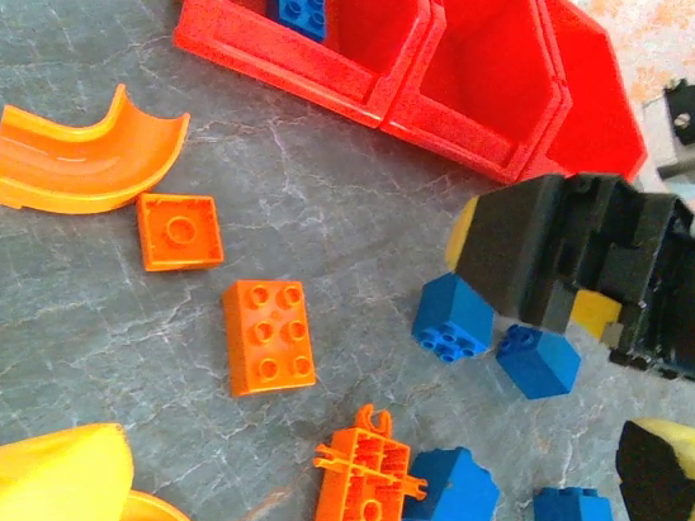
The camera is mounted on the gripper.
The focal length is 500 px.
Query: Give me the direct distance from the red tray @ [282, 57] to the point at [99, 174]. Use cm.
Result: 10.9 centimetres.
Query: Roughly how much farther back than the point at [584, 208] is the red tray @ [282, 57] (cm)?
Result: 7.0 centimetres.
Query: How far into the scene is the point at [72, 77], counting from the camera (cm)?
Result: 22.7 centimetres.
Query: For this image, is the camera closer to the point at [651, 462] or not, when compared with the point at [99, 174]? Yes or no?
Result: Yes.
